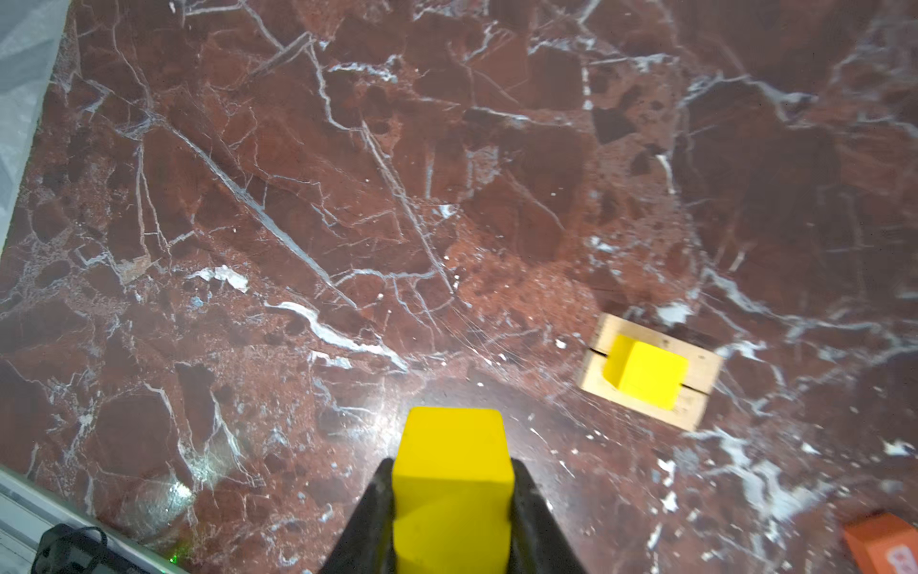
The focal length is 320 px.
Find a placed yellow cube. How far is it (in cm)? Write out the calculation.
Pixel: (645, 371)
Endpoints: (634, 397), (653, 346)
Size in the image = √((653 - 634)² + (397 - 346)²) = 54 px
Real size ≈ 3.0 cm
Depth = focal length · real size / size in the image = 320 · 3.0 / 54 = 17.8 cm
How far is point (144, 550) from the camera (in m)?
0.281
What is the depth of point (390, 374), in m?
0.251
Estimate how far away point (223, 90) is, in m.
0.265
